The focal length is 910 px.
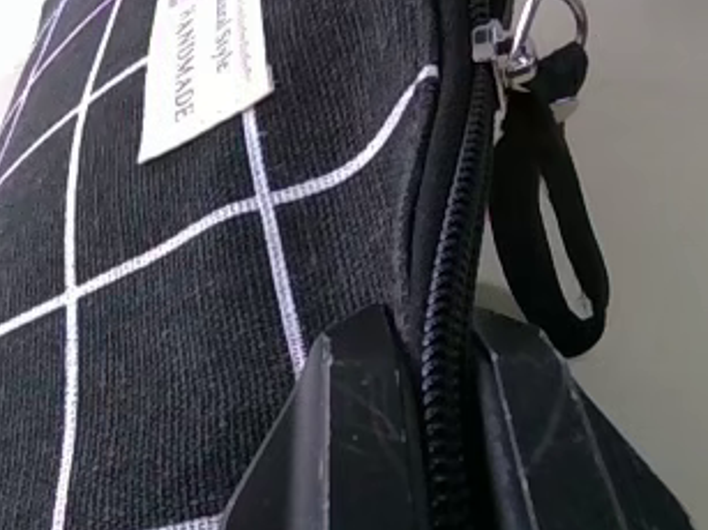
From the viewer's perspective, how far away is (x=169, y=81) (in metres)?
0.147

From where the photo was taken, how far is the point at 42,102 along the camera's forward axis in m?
0.181

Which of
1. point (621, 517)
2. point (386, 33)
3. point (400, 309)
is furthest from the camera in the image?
point (386, 33)

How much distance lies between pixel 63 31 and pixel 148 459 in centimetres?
12.5

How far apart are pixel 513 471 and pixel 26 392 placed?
82 mm

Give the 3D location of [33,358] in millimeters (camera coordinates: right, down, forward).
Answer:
(-46, 13, 129)

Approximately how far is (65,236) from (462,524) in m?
0.092

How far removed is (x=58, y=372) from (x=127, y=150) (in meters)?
0.038

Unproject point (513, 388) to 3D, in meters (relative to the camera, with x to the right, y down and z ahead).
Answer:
(0.013, 0.010, 0.074)

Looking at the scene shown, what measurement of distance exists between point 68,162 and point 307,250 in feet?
0.212

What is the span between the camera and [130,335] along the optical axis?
0.120 meters

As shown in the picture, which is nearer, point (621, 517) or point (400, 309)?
point (621, 517)

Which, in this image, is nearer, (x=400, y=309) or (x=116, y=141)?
(x=400, y=309)

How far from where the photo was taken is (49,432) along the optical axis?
4.66 inches

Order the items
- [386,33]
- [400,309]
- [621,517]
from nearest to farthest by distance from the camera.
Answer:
[621,517] < [400,309] < [386,33]

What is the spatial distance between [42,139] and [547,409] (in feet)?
0.414

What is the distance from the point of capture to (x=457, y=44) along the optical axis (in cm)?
10.8

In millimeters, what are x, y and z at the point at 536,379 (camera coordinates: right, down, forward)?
(15, 9, 75)

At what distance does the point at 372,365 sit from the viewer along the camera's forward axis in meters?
0.074

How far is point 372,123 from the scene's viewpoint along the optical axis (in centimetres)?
11.2

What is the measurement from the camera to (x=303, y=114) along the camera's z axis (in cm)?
12.3

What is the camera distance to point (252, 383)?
0.104 metres
